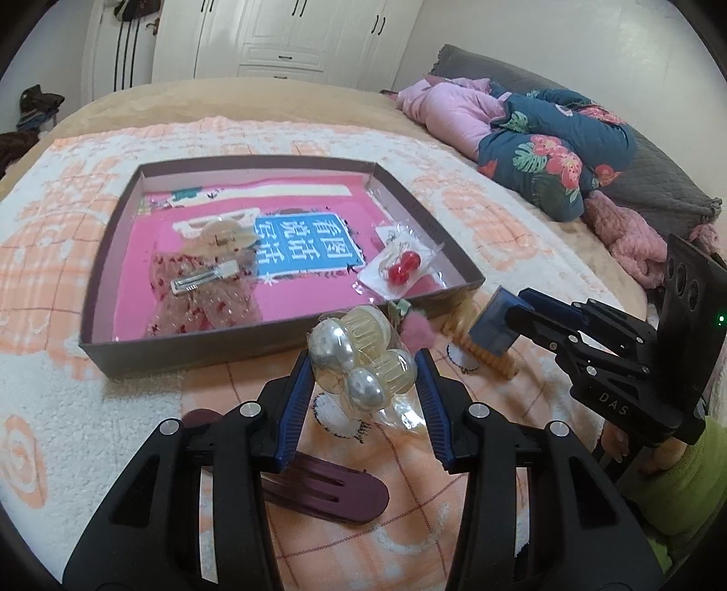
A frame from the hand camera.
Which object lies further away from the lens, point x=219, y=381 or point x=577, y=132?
point x=577, y=132

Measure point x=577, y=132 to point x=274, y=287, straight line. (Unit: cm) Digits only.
88.7

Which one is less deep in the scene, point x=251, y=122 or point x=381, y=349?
point x=381, y=349

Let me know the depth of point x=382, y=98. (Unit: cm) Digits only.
137.5

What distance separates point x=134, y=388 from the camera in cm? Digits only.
11.4

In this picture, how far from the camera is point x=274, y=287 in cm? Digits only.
20.1

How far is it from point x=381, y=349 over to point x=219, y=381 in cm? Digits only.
10.0

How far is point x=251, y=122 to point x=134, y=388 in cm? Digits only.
52.7

